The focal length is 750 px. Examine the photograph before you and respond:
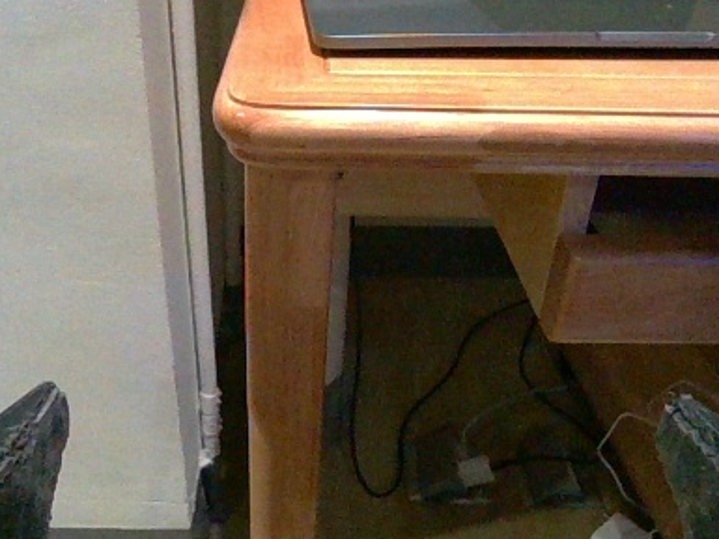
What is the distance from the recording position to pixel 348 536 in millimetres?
1021

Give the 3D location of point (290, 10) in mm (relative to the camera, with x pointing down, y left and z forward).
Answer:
(-150, 40, 426)

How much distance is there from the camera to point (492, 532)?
1051mm

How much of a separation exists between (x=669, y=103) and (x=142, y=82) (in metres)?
0.410

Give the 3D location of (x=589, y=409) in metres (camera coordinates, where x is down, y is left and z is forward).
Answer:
(0.237, -0.386, 1.297)

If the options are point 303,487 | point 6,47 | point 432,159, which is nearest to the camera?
point 432,159

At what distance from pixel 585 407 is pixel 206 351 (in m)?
0.747

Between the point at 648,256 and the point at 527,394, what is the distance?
3.348 ft

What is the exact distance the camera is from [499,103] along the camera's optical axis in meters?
0.301

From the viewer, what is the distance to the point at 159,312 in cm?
69.8

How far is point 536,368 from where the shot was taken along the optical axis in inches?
54.49

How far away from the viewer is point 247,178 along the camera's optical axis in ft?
1.031

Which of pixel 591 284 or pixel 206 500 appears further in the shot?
pixel 206 500

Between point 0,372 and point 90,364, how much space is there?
90 mm

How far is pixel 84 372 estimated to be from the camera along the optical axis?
2.369 ft

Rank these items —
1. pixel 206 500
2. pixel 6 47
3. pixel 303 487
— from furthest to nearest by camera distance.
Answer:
1. pixel 206 500
2. pixel 6 47
3. pixel 303 487

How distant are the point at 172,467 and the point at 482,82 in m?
0.626

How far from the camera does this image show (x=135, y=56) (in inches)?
22.37

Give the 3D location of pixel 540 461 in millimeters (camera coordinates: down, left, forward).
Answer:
(296, -276, 1174)

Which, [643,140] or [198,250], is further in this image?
[198,250]

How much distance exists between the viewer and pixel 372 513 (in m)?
1.062

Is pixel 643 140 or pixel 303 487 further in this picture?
pixel 303 487

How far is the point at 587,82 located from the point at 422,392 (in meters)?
1.025
